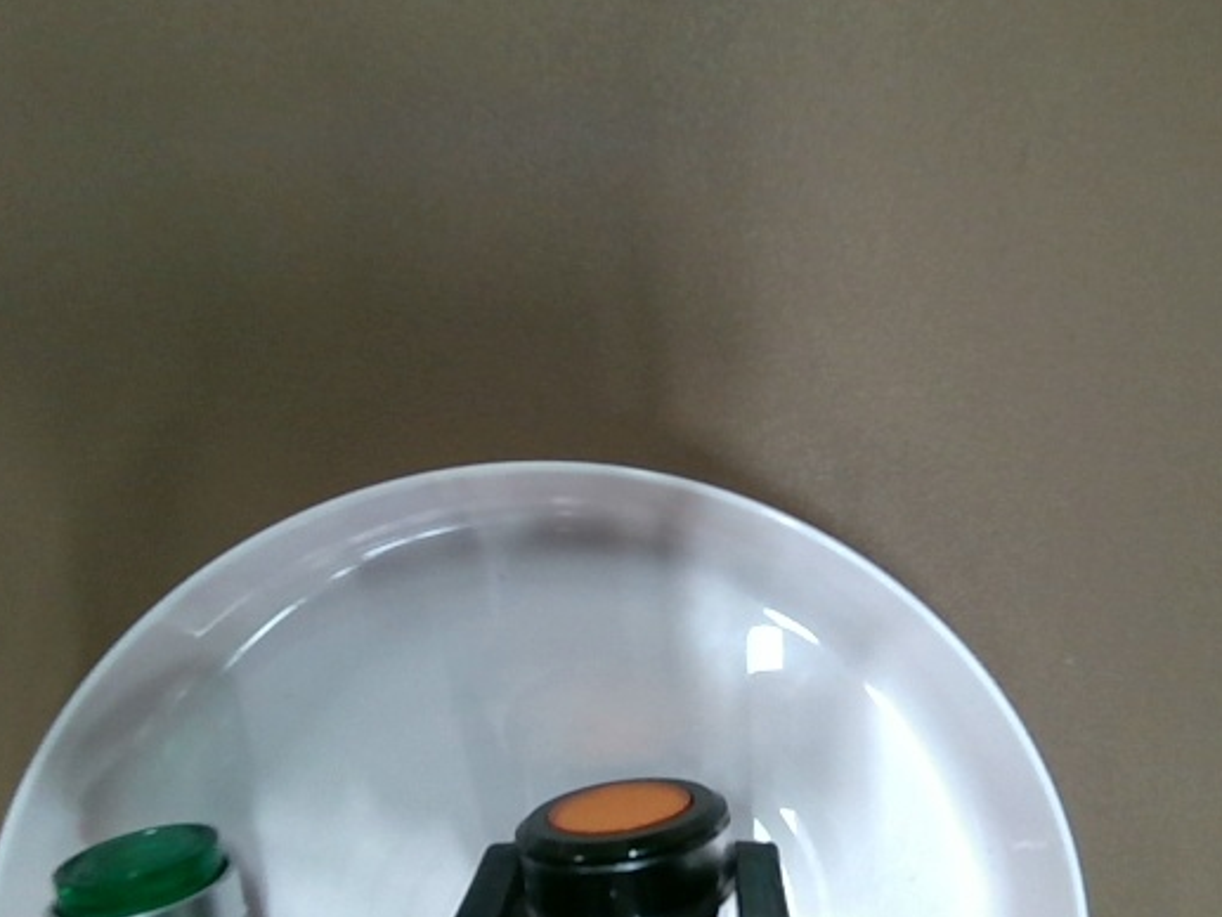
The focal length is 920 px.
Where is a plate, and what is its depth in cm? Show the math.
Pixel: (436, 651)
Edges: (11, 811), (1018, 723)
Span in the image = sqrt((1018 - 11)^2 + (811 - 723)^2) = 1011 px
Real span: about 16.1 cm
Depth = focal length * real span / span in the image = 920 * 16.1 / 1011 = 14.7 cm
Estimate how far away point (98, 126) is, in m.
0.15
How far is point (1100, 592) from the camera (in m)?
0.17
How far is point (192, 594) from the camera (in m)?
0.14
